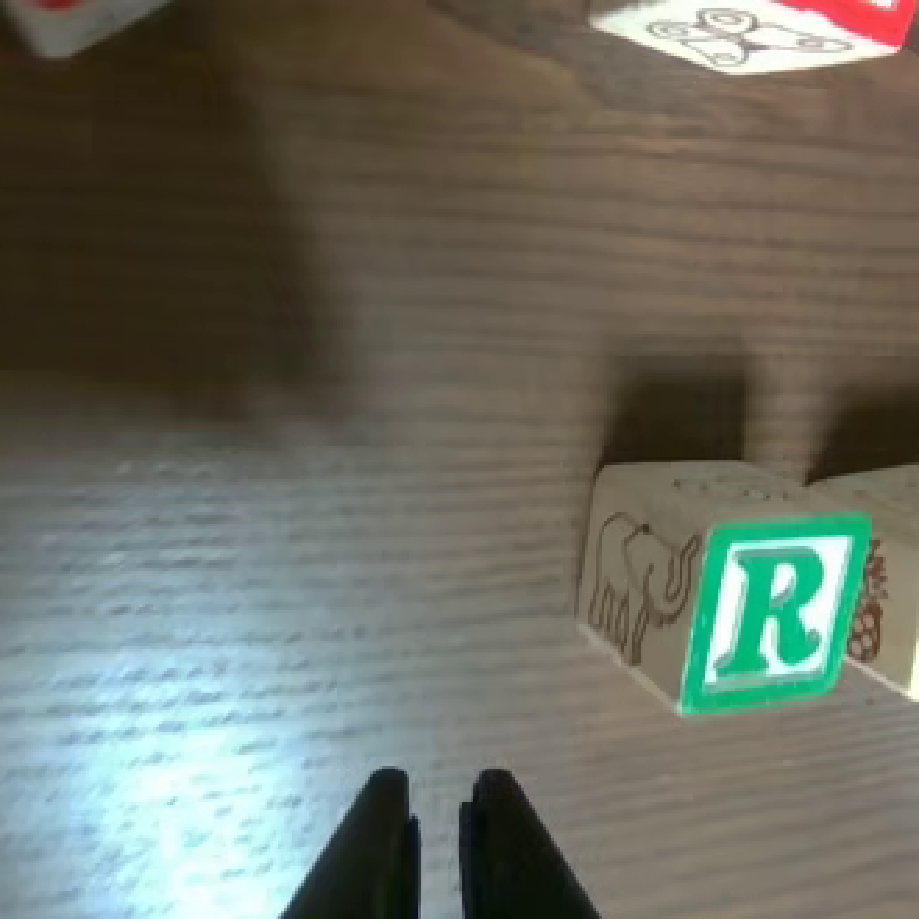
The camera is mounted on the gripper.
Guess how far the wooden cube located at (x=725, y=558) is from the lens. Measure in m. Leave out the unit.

0.124

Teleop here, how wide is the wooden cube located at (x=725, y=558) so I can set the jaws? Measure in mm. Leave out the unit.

41

